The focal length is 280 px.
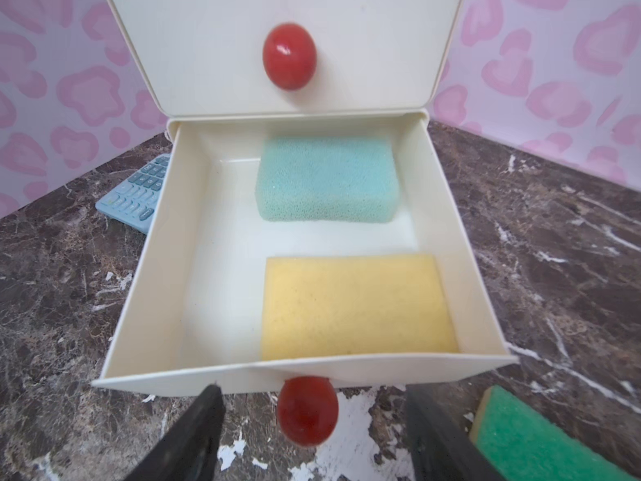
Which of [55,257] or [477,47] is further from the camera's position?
[477,47]

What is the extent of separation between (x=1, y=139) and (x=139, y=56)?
1.303 ft

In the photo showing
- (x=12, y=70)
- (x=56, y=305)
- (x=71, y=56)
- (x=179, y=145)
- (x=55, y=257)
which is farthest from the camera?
(x=71, y=56)

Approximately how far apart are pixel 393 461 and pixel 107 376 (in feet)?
0.63

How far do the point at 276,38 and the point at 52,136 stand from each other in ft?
1.53

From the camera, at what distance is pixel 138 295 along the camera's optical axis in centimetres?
14.7

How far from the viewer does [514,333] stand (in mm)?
255

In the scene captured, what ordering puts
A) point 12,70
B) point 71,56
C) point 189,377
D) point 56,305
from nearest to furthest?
point 189,377 → point 56,305 → point 12,70 → point 71,56

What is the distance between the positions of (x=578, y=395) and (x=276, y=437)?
0.24 metres

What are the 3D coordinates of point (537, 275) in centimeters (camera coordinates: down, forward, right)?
(3.3, 29.1, 22.2)

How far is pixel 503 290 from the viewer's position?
0.28m

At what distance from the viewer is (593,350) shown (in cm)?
24.6

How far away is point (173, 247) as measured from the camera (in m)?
0.18

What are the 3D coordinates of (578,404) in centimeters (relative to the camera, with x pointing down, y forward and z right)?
(11.9, 22.1, 20.1)

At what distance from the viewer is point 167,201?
7.16 inches

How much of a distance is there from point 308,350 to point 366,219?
0.11 metres

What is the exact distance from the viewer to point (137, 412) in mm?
216

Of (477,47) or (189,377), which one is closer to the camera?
(189,377)

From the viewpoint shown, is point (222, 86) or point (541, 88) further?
point (541, 88)

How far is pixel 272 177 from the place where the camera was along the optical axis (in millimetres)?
218

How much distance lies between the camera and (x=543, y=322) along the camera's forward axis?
26.1 centimetres

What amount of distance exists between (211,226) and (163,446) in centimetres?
17.8

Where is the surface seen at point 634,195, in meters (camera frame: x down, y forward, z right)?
(-0.052, 0.359, 0.392)
